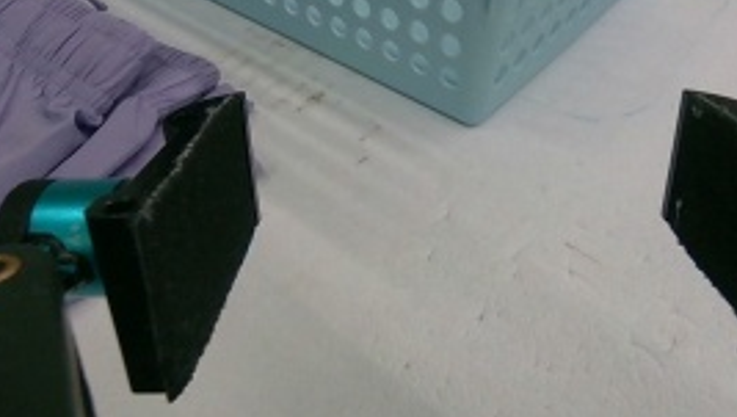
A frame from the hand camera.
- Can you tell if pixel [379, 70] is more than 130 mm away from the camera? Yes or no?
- yes
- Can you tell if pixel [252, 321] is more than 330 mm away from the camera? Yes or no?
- no
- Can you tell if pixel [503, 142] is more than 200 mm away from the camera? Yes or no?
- yes
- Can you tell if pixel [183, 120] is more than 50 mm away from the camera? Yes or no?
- yes
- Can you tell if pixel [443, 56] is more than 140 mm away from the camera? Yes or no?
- yes
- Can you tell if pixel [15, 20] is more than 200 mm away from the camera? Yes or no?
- yes
